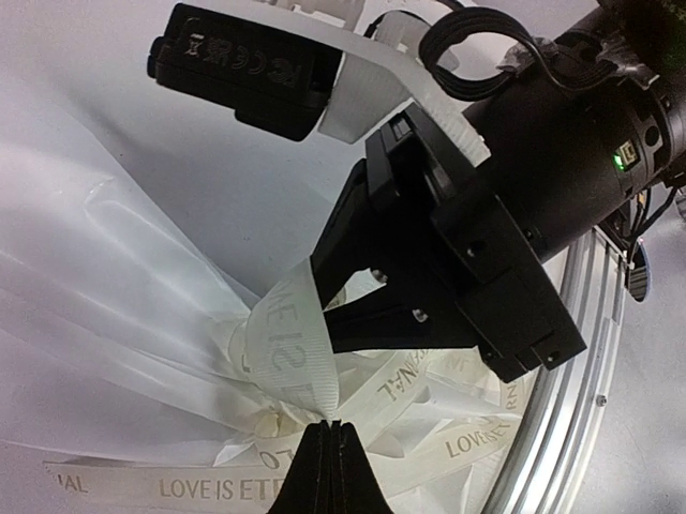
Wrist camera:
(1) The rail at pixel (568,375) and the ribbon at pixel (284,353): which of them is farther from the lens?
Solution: My answer is the rail.
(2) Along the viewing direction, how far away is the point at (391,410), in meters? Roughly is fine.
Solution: 0.15 meters from the camera.
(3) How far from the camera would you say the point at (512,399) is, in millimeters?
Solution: It's about 242 millimeters away.
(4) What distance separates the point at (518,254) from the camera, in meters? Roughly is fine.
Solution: Roughly 0.07 meters.
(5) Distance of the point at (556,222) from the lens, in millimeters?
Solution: I'd say 88 millimeters.
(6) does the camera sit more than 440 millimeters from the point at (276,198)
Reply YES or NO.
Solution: NO.
